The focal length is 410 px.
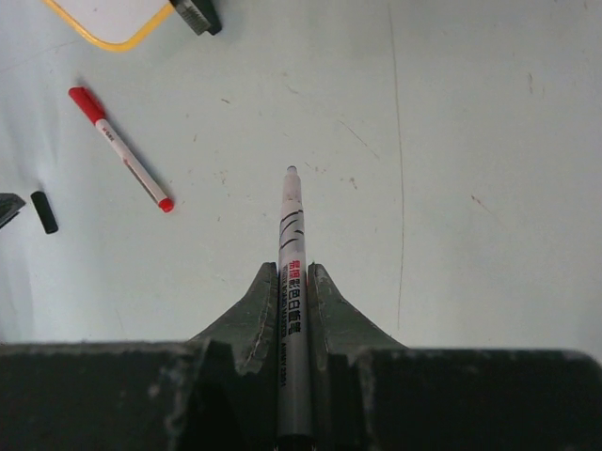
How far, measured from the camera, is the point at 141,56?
312mm

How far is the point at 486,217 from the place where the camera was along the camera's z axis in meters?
0.215

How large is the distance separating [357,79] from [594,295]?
6.63 inches

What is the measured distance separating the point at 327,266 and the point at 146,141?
0.587 ft

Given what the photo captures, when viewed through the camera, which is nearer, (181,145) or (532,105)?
(532,105)

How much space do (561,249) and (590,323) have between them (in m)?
0.039

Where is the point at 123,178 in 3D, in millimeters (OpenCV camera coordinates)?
(-149, -40, 338)

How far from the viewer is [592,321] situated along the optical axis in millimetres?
200

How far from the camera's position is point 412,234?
0.235 meters

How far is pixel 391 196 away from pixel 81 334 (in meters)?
0.336

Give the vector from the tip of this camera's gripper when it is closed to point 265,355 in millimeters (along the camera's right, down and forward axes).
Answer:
(-5, 6, -75)

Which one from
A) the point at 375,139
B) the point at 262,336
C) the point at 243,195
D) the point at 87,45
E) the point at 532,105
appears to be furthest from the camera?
the point at 87,45

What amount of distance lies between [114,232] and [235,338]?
1.022 feet

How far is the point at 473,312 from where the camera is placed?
0.225 metres

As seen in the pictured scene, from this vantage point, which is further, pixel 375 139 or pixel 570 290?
pixel 375 139

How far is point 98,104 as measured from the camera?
0.337 metres

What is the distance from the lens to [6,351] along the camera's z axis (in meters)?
0.035

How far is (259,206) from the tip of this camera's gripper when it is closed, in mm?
137

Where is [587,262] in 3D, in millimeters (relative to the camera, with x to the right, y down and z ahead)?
(140, 18, 197)

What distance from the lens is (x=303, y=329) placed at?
10.3cm

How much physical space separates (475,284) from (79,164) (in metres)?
0.338

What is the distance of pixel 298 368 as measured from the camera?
9.3 cm

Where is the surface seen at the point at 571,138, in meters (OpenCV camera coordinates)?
(0.130, -0.042, 0.194)

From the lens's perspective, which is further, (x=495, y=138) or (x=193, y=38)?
(x=193, y=38)

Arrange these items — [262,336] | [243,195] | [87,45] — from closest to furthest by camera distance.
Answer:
[262,336], [243,195], [87,45]

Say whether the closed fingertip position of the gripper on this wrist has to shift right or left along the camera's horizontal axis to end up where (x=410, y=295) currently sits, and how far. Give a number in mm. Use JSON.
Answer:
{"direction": "right", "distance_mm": 67}

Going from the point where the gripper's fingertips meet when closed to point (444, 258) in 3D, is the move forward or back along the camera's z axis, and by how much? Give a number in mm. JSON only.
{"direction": "forward", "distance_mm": 79}
